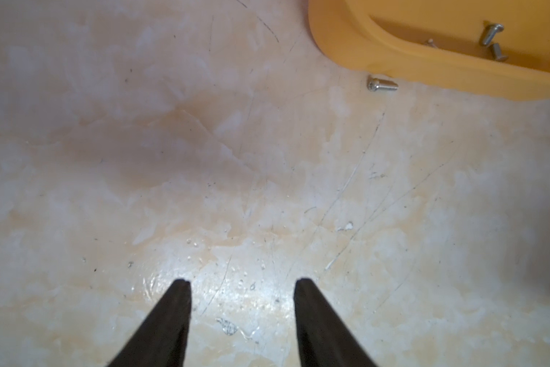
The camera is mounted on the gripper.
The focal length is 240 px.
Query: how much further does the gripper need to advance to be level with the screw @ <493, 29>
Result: Looks like 16.0 cm.
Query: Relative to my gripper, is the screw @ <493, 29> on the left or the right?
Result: I'd say right.
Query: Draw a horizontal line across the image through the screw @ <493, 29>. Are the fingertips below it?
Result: Yes.
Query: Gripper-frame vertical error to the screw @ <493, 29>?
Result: You need 8.5 cm up.
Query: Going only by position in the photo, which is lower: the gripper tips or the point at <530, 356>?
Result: The point at <530, 356> is lower in the photo.
